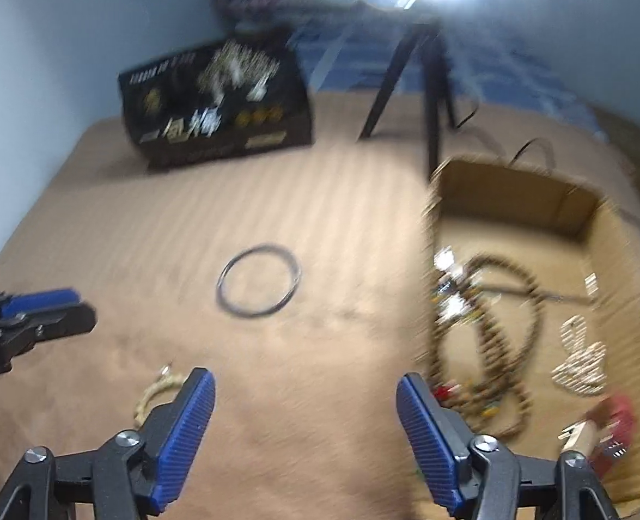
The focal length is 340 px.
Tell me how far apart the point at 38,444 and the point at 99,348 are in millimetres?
126

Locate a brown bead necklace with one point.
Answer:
[494,336]

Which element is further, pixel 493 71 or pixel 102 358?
pixel 493 71

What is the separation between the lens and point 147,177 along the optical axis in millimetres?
414

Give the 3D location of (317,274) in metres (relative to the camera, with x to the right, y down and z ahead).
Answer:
(-0.002, 0.012, 0.279)

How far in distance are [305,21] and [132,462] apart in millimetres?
1155

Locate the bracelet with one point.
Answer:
[154, 389]

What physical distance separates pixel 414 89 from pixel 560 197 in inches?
14.07

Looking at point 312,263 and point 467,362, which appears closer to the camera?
point 467,362

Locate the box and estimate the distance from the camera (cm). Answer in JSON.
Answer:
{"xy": [516, 184], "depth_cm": 25.4}

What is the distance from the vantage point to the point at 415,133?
399mm

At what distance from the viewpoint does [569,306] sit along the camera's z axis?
0.728 feet

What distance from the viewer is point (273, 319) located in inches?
10.13

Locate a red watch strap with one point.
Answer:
(611,429)

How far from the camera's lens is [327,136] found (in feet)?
1.348

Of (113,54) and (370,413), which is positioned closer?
(370,413)

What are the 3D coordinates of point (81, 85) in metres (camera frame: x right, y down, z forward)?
(-0.499, -0.390, 0.510)

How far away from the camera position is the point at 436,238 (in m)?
0.274

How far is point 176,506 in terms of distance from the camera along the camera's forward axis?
171 mm

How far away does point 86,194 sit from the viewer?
425 millimetres

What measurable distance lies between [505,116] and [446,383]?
16.38 inches
